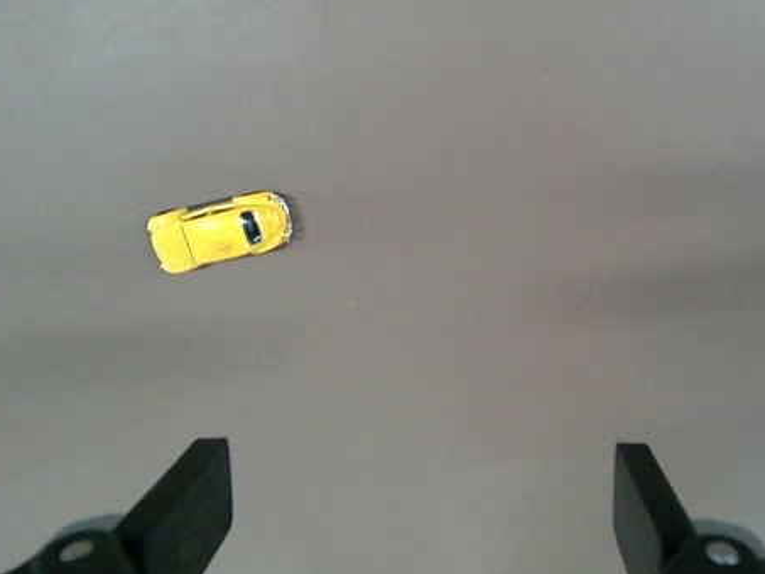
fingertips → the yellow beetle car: 36 centimetres
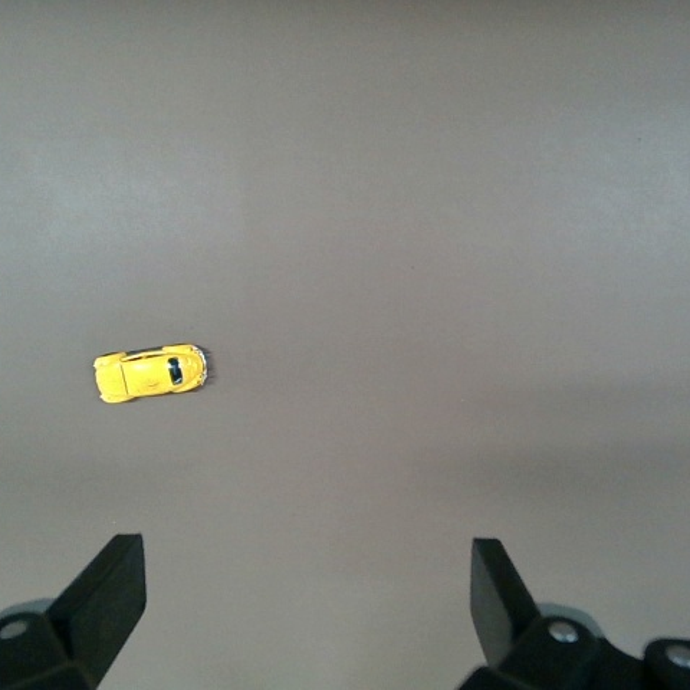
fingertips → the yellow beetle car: 42 centimetres
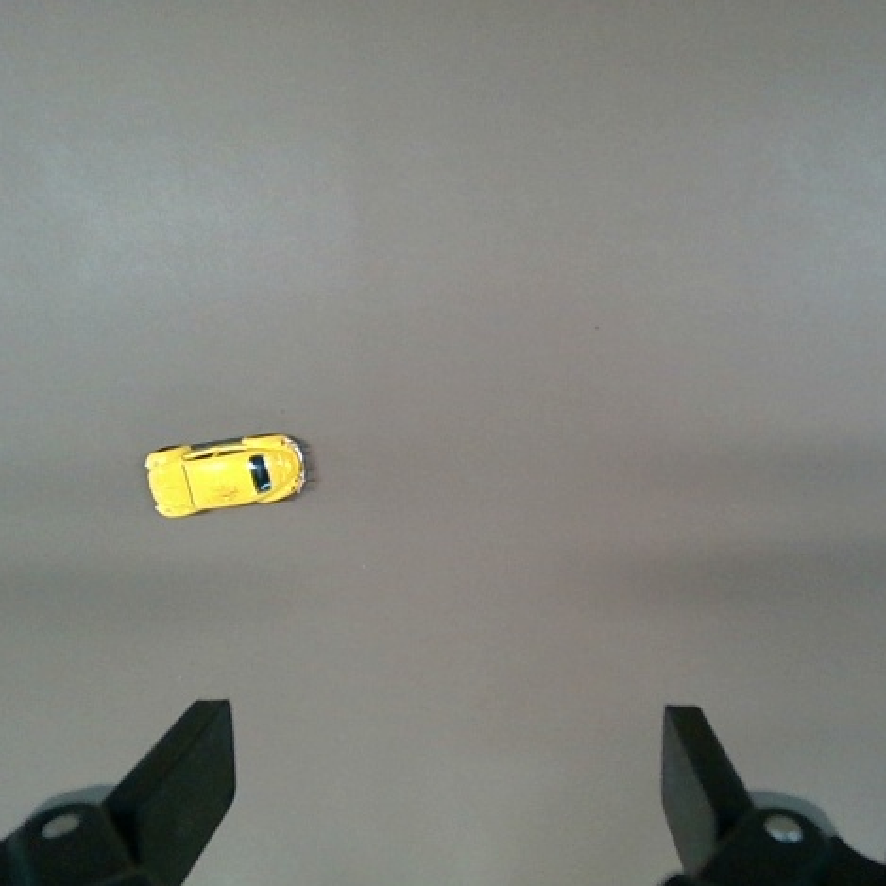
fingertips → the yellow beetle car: 37 centimetres
